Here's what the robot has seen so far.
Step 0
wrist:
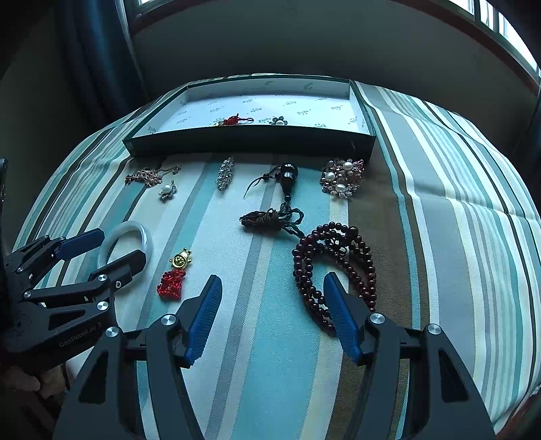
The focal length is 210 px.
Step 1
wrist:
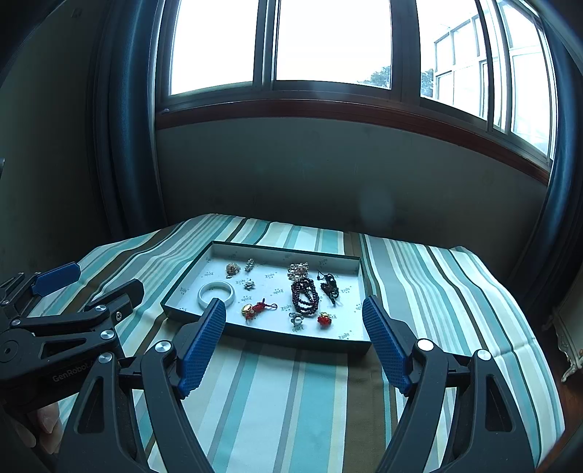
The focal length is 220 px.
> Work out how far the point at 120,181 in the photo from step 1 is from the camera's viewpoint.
66.9 cm
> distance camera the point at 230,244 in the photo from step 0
16.0 cm
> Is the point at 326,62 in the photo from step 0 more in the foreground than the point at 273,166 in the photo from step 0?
No
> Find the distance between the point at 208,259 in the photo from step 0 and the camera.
15.4 cm
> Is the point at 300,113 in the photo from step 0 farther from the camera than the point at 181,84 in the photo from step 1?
No
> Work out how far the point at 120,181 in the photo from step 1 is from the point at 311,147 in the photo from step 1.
77.1 cm
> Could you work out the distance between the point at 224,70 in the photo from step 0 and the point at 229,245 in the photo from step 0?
84.0 cm
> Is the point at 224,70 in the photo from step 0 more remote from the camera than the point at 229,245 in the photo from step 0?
Yes
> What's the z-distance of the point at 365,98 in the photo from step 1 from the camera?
68.4 cm
